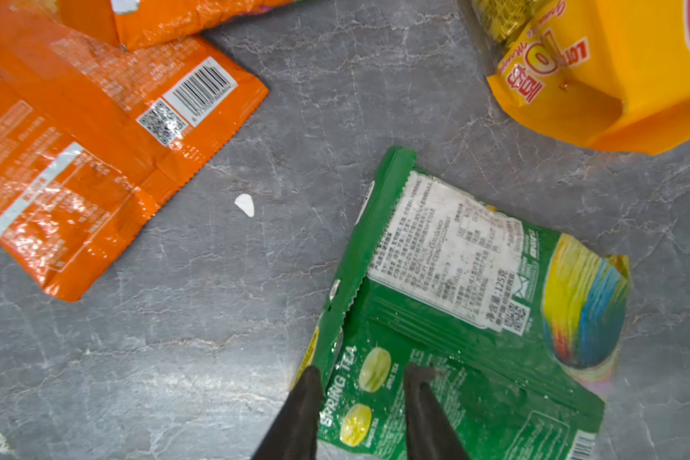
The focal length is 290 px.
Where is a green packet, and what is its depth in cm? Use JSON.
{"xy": [467, 292], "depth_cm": 12.7}
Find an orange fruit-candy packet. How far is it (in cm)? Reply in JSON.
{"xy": [76, 129], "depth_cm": 12.6}
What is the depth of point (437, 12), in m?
0.172
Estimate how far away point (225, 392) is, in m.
0.151
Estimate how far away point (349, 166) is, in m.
0.163
